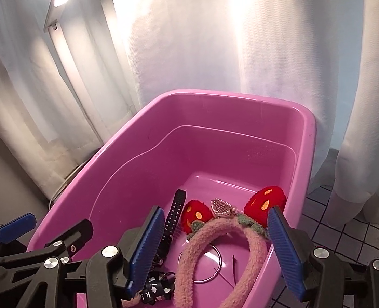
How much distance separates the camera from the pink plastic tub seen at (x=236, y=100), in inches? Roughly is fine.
about 11 in
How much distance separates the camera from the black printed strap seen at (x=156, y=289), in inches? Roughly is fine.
about 10 in
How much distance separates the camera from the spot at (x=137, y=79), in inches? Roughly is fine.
about 13 in
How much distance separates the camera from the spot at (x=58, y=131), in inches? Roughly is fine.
about 20 in
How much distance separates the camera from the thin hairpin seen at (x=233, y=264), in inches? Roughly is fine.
about 11 in
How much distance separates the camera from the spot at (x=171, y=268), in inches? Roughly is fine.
about 12 in
